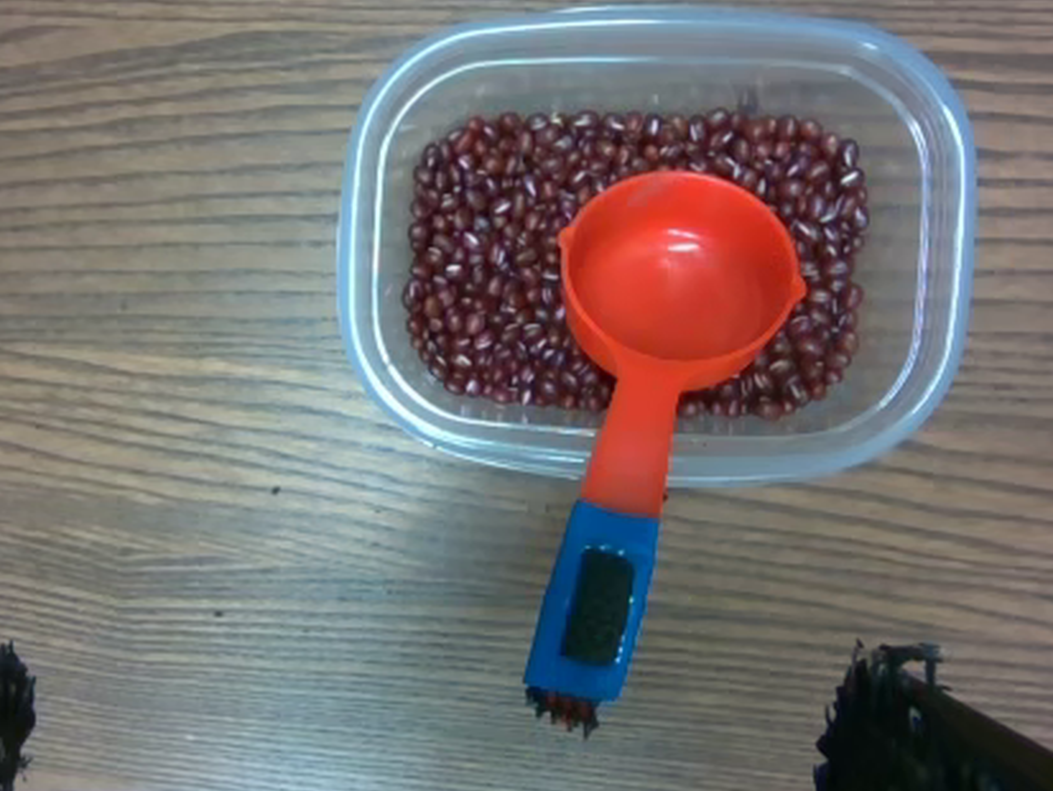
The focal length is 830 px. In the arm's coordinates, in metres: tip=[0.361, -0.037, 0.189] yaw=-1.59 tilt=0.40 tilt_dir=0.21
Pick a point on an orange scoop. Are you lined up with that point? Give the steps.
Orange scoop: pixel (684, 287)
Spot straight below the gripper: (494, 474)
Error right in the image ≈ 0.058 m
Error up in the image ≈ 0.062 m
Image right, in the arm's axes = (cos(yaw), sin(yaw)) = (cos(-1.59), sin(-1.59)) = (-0.019, -1.000)
Image up, in the arm's axes = (-sin(yaw), cos(yaw)) = (1.000, -0.019)
Move = error right × image right + error up × image up = 0.058 × (-0.019, -1.000) + 0.062 × (1.000, -0.019) = (0.061, -0.059) m
New position = tip + move = (0.361, -0.037) + (0.061, -0.059) = (0.422, -0.096) m
Distance to move = √(0.061² + (-0.059)²) = 0.085 m
Lined up (within 0.02 m)? 0.085 ≥ 0.02, so no
